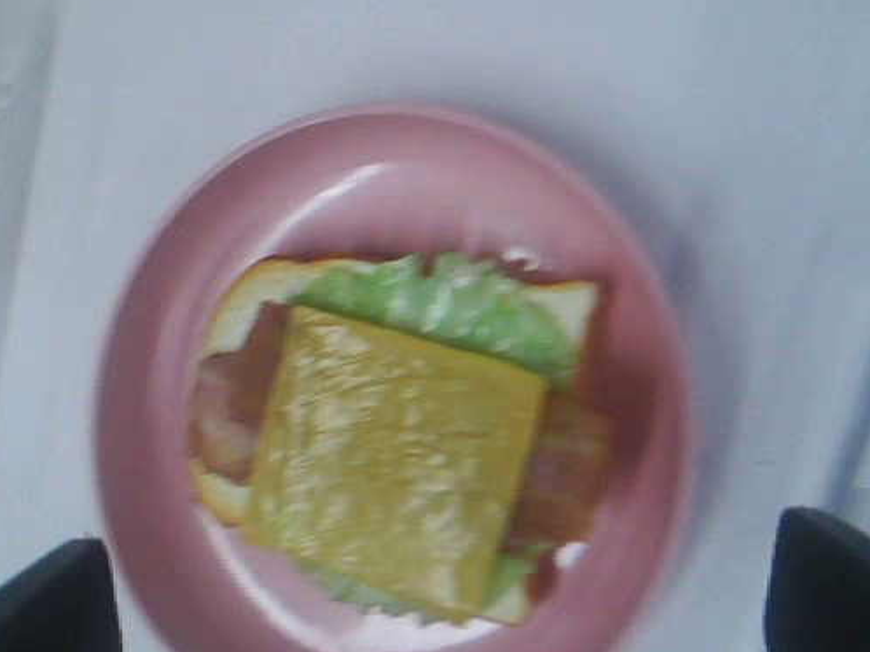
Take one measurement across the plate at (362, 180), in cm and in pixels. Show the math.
Actual span ≈ 19.4 cm
Opposite edges: (126, 297), (663, 566)
Span in pixels = √((663 - 126)² + (566 - 297)²) = 601 px
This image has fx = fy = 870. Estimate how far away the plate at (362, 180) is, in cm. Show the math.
Depth = focal length · actual span / span in pixels = 870 · 19.4 / 601 = 28.1 cm
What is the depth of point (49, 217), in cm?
34.6
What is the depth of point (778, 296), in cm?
26.0
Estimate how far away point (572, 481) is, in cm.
25.6
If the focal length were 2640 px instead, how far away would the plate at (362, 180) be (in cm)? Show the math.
Depth = focal length · actual span / span in pixels = 2640 · 19.4 / 601 = 85.2 cm
